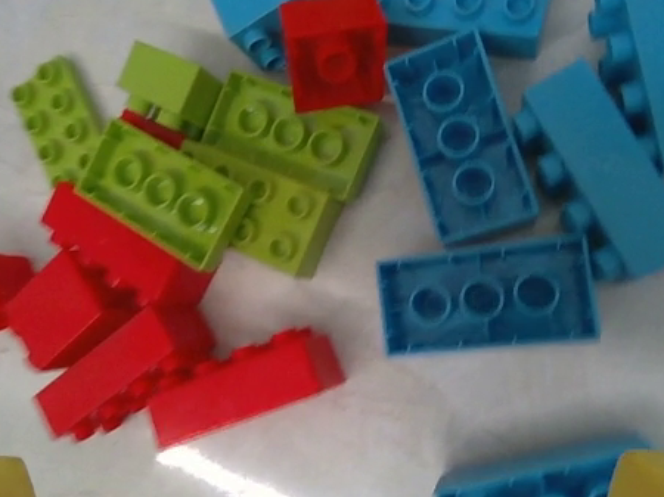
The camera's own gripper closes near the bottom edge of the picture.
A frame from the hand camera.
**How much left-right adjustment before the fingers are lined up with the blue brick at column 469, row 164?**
right by 4.8 cm

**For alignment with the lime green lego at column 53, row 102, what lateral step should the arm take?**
left by 11.5 cm

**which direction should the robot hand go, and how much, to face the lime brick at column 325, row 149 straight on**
right by 0.3 cm and up by 1.7 cm

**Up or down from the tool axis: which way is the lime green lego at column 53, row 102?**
up

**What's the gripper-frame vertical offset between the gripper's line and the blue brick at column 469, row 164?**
up by 2.1 cm

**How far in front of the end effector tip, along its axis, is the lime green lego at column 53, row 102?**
19.0 cm

